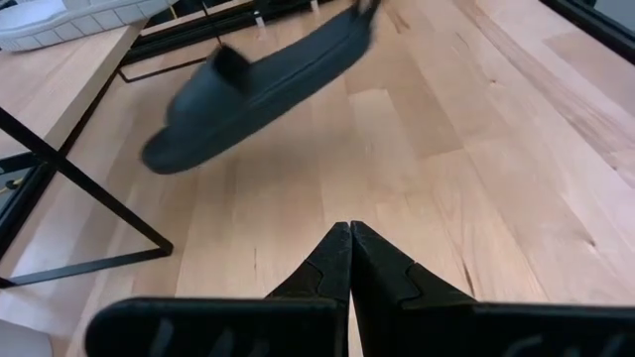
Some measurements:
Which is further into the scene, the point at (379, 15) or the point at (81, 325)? The point at (379, 15)
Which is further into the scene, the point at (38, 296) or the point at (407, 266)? The point at (38, 296)
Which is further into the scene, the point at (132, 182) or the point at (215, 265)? The point at (132, 182)
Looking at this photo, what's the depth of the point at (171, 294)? 286mm
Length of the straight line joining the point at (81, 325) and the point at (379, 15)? 566mm
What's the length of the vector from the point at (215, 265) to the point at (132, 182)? 195mm
